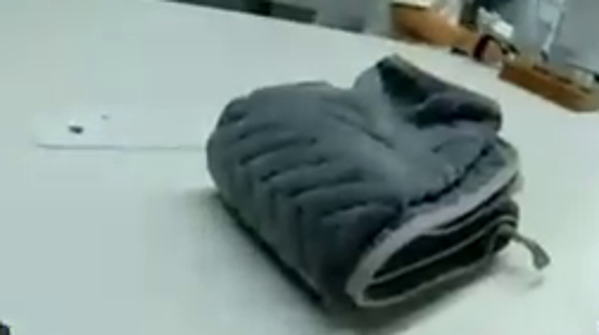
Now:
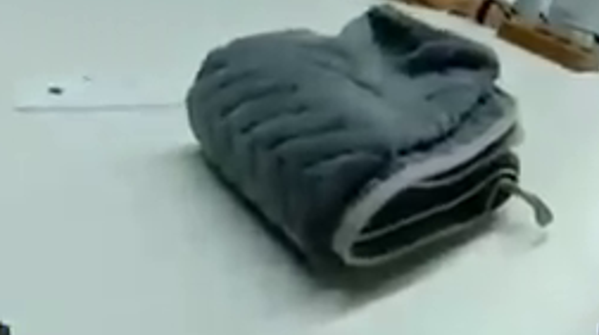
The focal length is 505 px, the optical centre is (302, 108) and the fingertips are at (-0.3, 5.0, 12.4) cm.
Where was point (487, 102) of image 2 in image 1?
[490, 153]
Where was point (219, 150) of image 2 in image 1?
[238, 195]
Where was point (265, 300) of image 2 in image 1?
out of view
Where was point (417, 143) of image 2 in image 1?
[426, 195]
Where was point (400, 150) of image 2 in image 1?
[411, 202]
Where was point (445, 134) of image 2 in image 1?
[451, 185]
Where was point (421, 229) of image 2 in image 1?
[428, 273]
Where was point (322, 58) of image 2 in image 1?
[338, 111]
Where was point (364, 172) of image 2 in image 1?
[378, 222]
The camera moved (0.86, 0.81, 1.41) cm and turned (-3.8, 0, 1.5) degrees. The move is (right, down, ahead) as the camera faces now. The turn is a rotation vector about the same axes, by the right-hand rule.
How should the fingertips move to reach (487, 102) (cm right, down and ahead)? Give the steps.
Match in image 1: (490, 153)
Lens distortion: too large to triangulate
Depth ≈ 26.8 cm
Right of the camera ≈ 10.3 cm
Down from the camera ≈ -0.3 cm
From the fingertips = (right, down, depth) − fingertips = (10.3, -0.3, 26.8) − (-0.3, 5.0, 12.4) = (10.6, -5.3, 14.4) cm
Is that point where the fingertips would close? no
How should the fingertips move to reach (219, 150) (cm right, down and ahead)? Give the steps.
Match in image 1: (238, 195)
Lens distortion: small
Without the rotation = (238, 195) rotated by (3.8, 0, -1.5) degrees = (240, 162)
Shift in x = 240 − 219 = 21 px
Pixels from centre = 240 − 302 = -62 px
Depth = (focal length × move right − pixels from centre × move ahead) / shift = (505 × 0.86 − (-62) × 1.41) / 21 = (434.3 − (-87.42)) / 21 = 521.72 / 21 = 24.8 cm
Right of the camera = (x − centre x) × depth / focal length = (219 − 302) × 24.8 / 505 = -4.1 cm
Down from the camera = (y − centre y) × depth / focal length = (150 − 108) × 24.8 / 505 = 2.1 cm
From the fingertips = (right, down, depth) − fingertips = (-4.1, 2.1, 24.8) − (-0.3, 5.0, 12.4) = (-3.8, -2.9, 12.4) cm
Is that point where the fingertips would close? no
